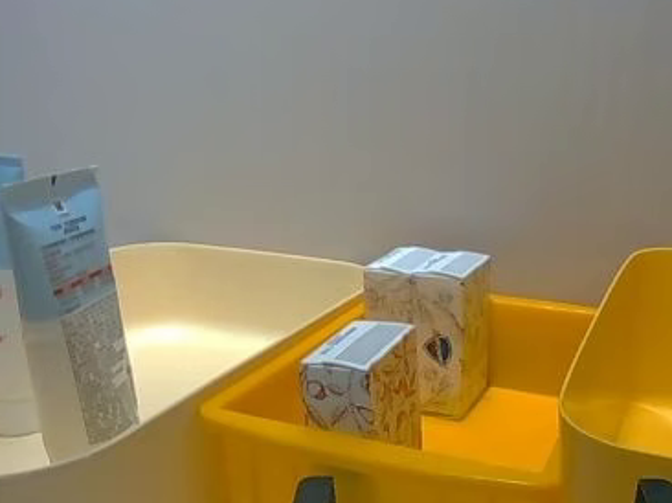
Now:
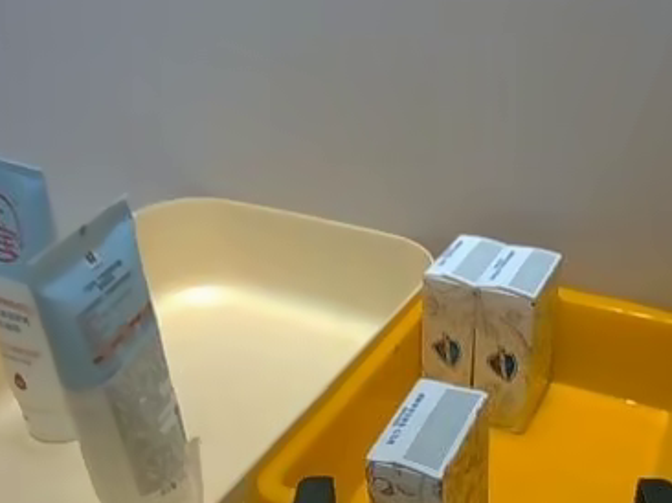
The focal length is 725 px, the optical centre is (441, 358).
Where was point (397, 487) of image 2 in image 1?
[328, 388]
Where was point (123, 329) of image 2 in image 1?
[84, 276]
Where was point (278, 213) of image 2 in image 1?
[236, 252]
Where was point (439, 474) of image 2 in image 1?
[366, 368]
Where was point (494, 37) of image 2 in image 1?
[423, 76]
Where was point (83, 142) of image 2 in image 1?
hidden
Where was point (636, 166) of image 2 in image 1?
[549, 177]
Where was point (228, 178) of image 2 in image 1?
[192, 224]
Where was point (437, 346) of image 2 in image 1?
hidden
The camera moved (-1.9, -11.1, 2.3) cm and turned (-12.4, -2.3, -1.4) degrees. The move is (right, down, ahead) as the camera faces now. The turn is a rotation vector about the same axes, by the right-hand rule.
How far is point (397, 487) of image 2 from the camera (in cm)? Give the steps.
In image 1: (328, 388)
Lens distortion: small
Without the rotation = (328, 388) rotated by (12.4, 2.3, 1.4) degrees = (358, 228)
Disparity in y = 228 - 487 = -259 px
Pixels from centre = 228 - 358 = -130 px
Depth = (focal length · move down - pixels from centre · move ahead) / disparity = (725 · (-11.1) - (-130) · 2.3) / (-259) = (-8047.5 - (-299)) / (-259) = -7748.5 / (-259) = 29.9 cm
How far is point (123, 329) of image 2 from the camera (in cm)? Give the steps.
In image 1: (84, 276)
Lens distortion: small
Without the rotation = (84, 276) rotated by (12.4, 2.3, 1.4) degrees = (107, 105)
Disparity in y = 105 - 329 = -224 px
Pixels from centre = 105 - 358 = -253 px
Depth = (focal length · move down - pixels from centre · move ahead) / disparity = (725 · (-11.1) - (-253) · 2.3) / (-224) = (-8047.5 - (-581.9)) / (-224) = -7465.6 / (-224) = 33.3 cm
